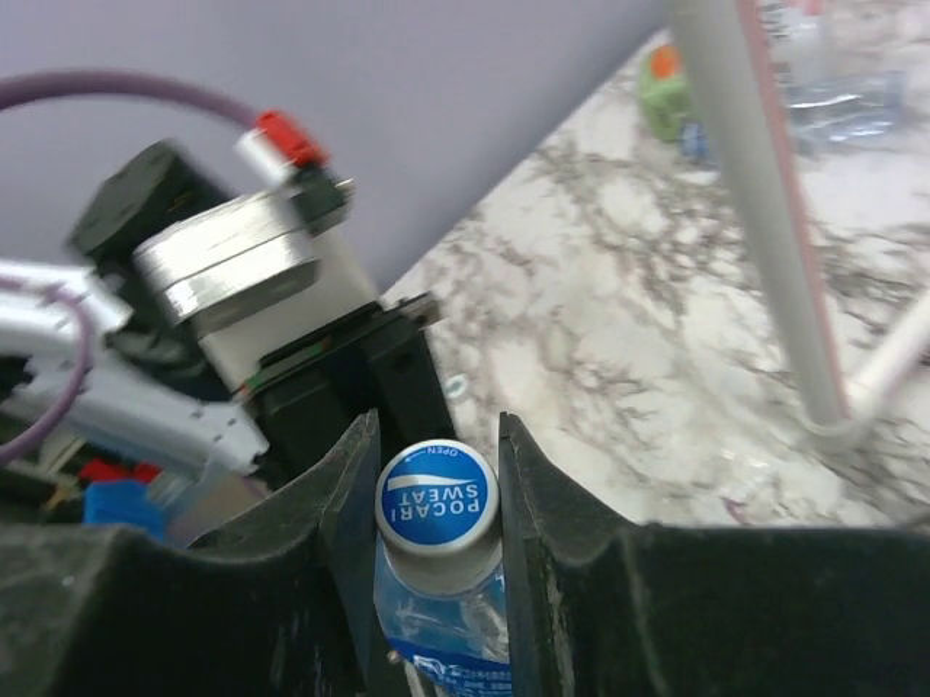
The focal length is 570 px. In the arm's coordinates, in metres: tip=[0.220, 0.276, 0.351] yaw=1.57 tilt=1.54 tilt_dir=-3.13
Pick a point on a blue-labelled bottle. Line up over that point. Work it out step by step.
Blue-labelled bottle: at (441, 609)
Spot straight below the gripper: (744, 641)
Offset right in the image ≈ -0.017 m
Offset up in the image ≈ -0.038 m (measured parallel to the ground, though from here the point appears above the landing spot)
Image right, in the arm's axes = (cos(yaw), sin(yaw)) = (cos(1.57), sin(1.57)) = (0.001, 1.000)
Image up, in the arm's axes = (-sin(yaw), cos(yaw)) = (-1.000, 0.001)
Move = offset right · image right + offset up · image up = -0.017 · (0.001, 1.000) + (-0.038) · (-1.000, 0.001) = (0.038, -0.017) m
New position = tip + move = (0.220, 0.276) + (0.038, -0.017) = (0.258, 0.259) m
Length of the move = √(0.038² + (-0.017)²) = 0.042 m
Lined up to begin with (within 0.02 m)? 0.042 ≥ 0.02, so no
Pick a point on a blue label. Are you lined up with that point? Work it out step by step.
Blue label: at (433, 494)
Spot straight below the gripper: (744, 641)
Offset right in the image ≈ 0.009 m (measured parallel to the ground, though from here the point appears left of the landing spot)
Offset up in the image ≈ -0.026 m (measured parallel to the ground, though from here the point appears above the landing spot)
Image right, in the arm's axes = (cos(yaw), sin(yaw)) = (cos(1.57), sin(1.57)) = (0.001, 1.000)
Image up, in the arm's axes = (-sin(yaw), cos(yaw)) = (-1.000, 0.001)
Move = offset right · image right + offset up · image up = 0.009 · (0.001, 1.000) + (-0.026) · (-1.000, 0.001) = (0.026, 0.009) m
New position = tip + move = (0.220, 0.276) + (0.026, 0.009) = (0.246, 0.285) m
Length of the move = √(0.026² + 0.009²) = 0.028 m
Lined up (within 0.02 m)? 0.028 ≥ 0.02, so no
